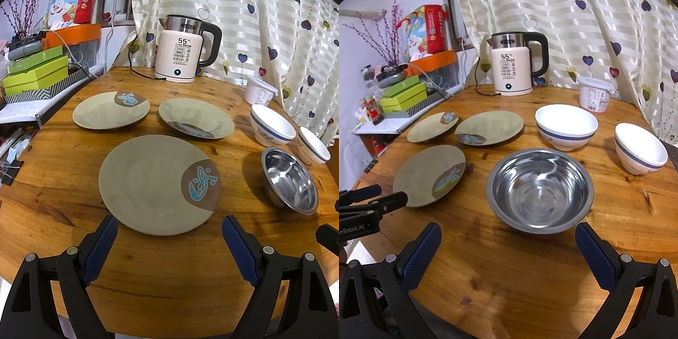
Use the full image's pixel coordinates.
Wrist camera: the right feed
Q1. is the steel bowl located at (540, 189) nearer to camera compared to the white lidded tub located at (595, 94)
A1. Yes.

Q2. Under 200 mm from the camera, the spot at (418, 178)?
A2. No.

Q3. Distance of the spot at (574, 123) from camera < 400 mm?
A3. Yes.

Q4. Does the camera see the spot at (587, 236) at a greater distance than the spot at (583, 138)?
A4. No.

